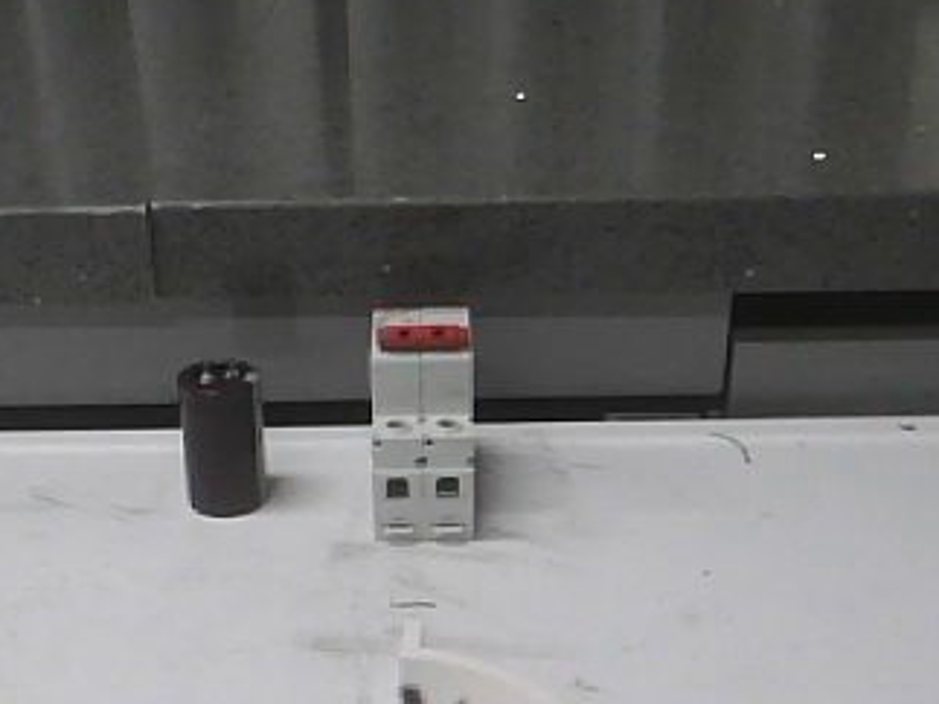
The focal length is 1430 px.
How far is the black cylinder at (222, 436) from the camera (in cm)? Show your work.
Actual span ~ 5.7 cm
Opposite edges: (216, 360), (229, 517)
Apparent span = sqrt((229 - 216)**2 + (517 - 360)**2) = 158 px
Distance = focal length * actual span / apparent span = 1430 * 5.7 / 158 = 51.6 cm
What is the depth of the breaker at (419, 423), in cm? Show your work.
Actual span ~ 3.4 cm
Opposite edges: (374, 425), (473, 422)
Apparent span = sqrt((473 - 374)**2 + (425 - 422)**2) = 99 px
Distance = focal length * actual span / apparent span = 1430 * 3.4 / 99 = 49.1 cm
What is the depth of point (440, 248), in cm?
55.0
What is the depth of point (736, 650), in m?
0.443
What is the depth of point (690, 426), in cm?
57.7
